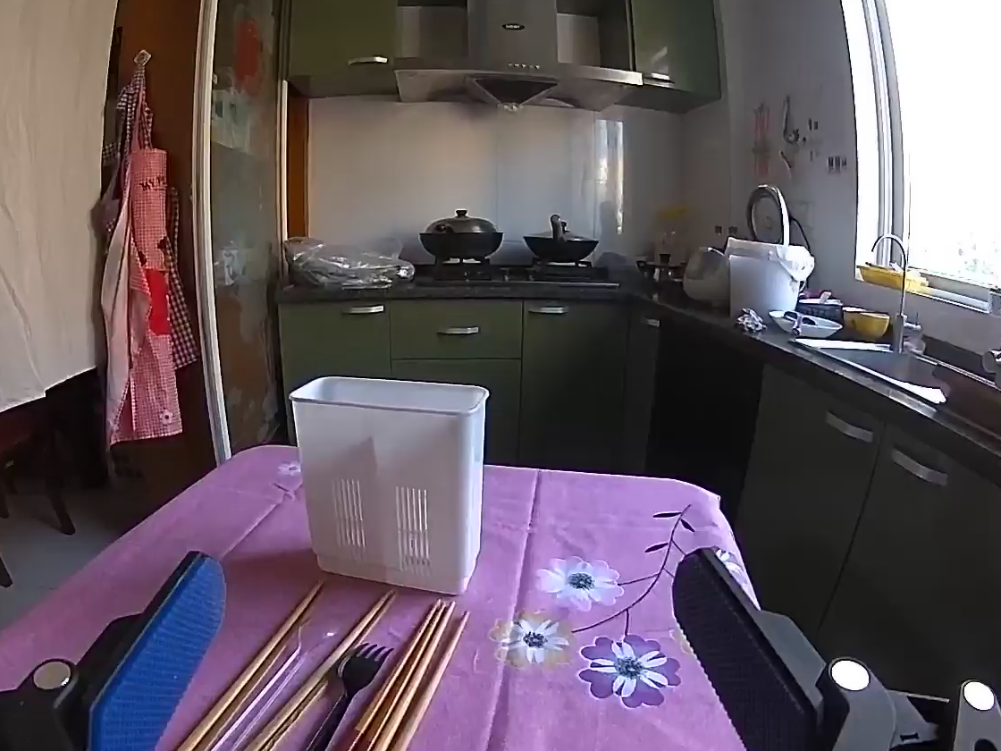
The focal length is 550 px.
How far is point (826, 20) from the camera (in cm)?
112.4
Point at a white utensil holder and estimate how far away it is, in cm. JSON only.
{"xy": [391, 480], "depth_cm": 40.0}
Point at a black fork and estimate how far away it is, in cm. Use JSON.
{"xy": [328, 721], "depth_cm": 29.3}
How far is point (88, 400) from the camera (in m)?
2.013
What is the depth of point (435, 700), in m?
0.317
